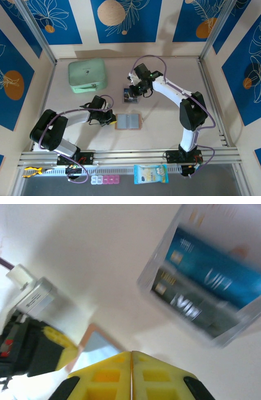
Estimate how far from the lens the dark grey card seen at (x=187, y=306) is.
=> 6 inches
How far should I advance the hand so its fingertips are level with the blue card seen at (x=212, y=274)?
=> 3 inches
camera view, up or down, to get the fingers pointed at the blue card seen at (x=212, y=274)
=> up
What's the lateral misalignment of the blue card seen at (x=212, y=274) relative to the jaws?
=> 3 inches right
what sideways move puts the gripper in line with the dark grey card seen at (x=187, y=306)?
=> 2 inches right
